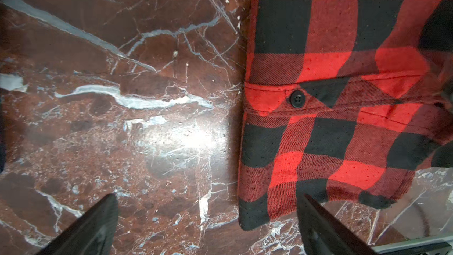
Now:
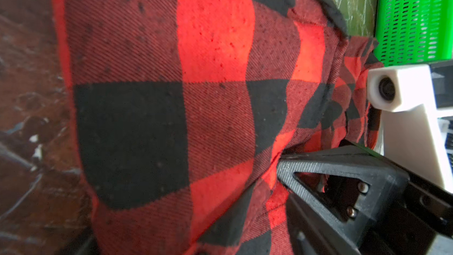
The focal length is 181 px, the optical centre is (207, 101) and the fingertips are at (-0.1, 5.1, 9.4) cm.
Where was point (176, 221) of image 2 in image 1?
[293, 66]
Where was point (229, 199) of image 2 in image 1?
[327, 72]
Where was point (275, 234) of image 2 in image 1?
[360, 128]
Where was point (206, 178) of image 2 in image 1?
[315, 53]
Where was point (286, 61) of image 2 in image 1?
out of view
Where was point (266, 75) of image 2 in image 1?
out of view
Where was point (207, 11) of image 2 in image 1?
out of view
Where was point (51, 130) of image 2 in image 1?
[244, 15]
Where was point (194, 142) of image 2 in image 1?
[312, 31]
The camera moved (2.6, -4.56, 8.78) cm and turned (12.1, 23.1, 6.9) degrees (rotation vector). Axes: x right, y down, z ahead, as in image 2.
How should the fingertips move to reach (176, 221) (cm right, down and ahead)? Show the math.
Same point in image 1: (293, 66)
Lens distortion: small, but non-square pixels can throw off triangulation
Depth by eye ≈ 7.5 cm
Right of the camera ≈ -1.3 cm
Down from the camera ≈ 4.7 cm
From the fingertips = (right, down, depth) − fingertips = (-1.3, 4.7, 7.5) − (-0.1, 5.1, 9.4) = (-1.2, -0.4, -1.9) cm
Between the fingers? maybe
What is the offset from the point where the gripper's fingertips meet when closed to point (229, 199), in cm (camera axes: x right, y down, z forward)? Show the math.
Same point in image 1: (327, 72)
Lens distortion: small, but non-square pixels can throw off triangulation
Depth by eye ≈ 9.3 cm
Right of the camera ≈ 1.1 cm
Down from the camera ≈ 4.7 cm
From the fingertips = (right, down, depth) − fingertips = (1.1, 4.7, 9.3) − (-0.1, 5.1, 9.4) = (1.2, -0.4, -0.1) cm
Between the fingers? yes
